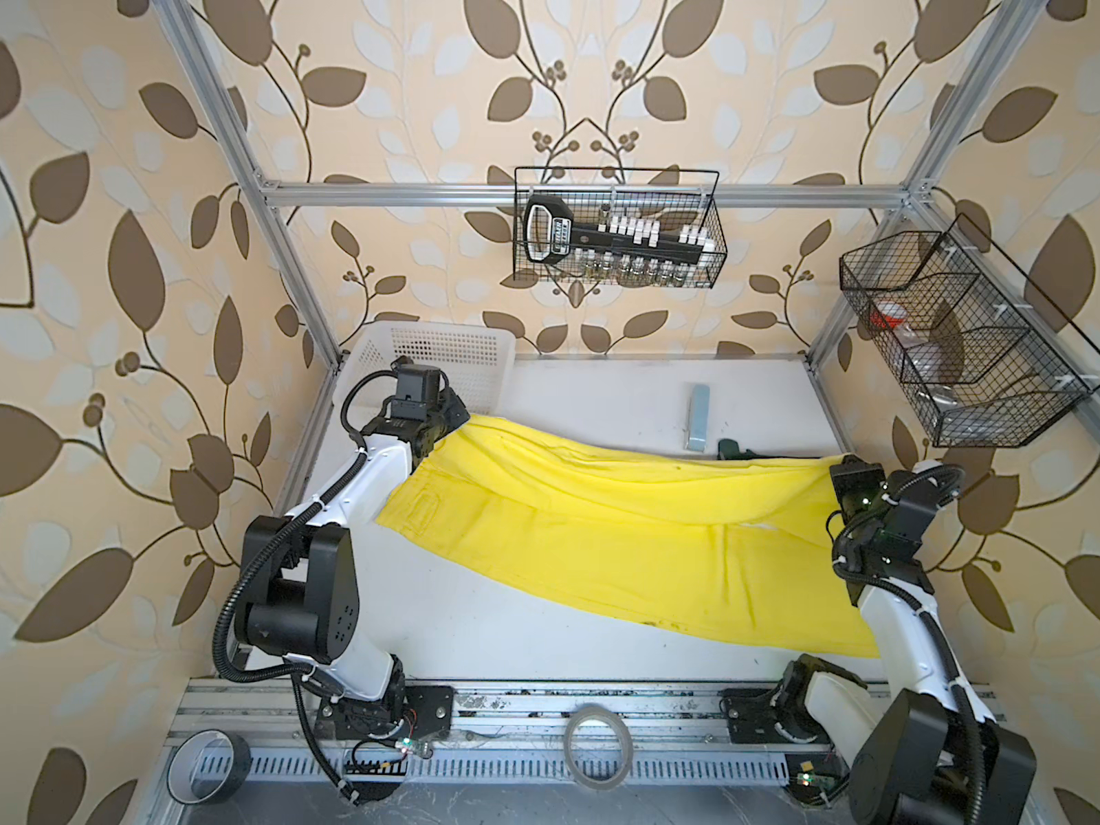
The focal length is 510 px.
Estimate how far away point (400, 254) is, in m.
1.05
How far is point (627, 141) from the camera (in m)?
0.88
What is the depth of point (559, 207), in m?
0.83
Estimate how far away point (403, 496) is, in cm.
98.7
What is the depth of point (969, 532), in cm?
82.6
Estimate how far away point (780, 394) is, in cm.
116.8
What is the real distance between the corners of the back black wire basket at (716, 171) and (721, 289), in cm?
20.9
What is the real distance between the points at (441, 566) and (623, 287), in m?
0.70
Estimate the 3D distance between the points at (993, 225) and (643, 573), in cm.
78.1
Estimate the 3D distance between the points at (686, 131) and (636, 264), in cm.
23.2
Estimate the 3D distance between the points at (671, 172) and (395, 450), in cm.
70.2
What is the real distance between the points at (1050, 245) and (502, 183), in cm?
82.2
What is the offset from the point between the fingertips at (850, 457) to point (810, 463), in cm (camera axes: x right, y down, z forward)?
-4.8, 1.2, 3.1
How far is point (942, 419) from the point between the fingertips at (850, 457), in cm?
18.6
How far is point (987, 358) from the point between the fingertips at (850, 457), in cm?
23.0
